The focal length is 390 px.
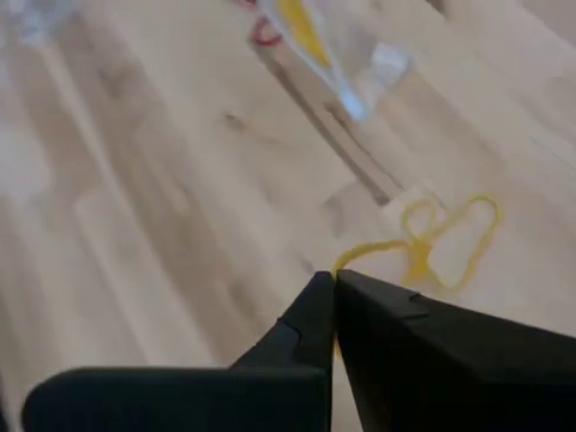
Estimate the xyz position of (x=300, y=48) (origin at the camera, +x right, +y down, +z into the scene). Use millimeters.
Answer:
(11, -143, 332)

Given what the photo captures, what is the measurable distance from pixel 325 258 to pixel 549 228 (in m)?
0.151

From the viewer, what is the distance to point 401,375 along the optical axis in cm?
6.8

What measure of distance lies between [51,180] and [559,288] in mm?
434

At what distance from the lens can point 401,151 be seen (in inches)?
11.40

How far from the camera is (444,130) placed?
284 millimetres

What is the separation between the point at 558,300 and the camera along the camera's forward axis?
241 mm

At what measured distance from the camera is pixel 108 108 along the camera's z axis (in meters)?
0.378

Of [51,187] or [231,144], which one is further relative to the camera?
[51,187]

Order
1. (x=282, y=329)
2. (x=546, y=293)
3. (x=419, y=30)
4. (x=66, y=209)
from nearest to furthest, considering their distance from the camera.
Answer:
(x=282, y=329) → (x=546, y=293) → (x=419, y=30) → (x=66, y=209)

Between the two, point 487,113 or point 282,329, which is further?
point 487,113

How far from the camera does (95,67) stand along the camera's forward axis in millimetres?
394

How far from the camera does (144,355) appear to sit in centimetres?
31.5

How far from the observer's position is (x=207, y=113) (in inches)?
13.60

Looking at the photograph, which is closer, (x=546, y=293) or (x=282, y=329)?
(x=282, y=329)

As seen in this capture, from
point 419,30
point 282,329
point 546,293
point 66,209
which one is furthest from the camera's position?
point 66,209

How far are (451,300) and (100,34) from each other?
41.4cm

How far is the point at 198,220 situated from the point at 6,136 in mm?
251

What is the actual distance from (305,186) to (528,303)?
0.173 metres

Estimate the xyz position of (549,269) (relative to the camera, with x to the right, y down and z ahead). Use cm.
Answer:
(16.9, 3.5, 24.6)

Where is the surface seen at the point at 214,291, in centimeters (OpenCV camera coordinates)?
(-5.8, 5.9, 30.9)

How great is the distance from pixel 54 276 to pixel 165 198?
0.421 feet

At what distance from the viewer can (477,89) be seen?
28.3 centimetres
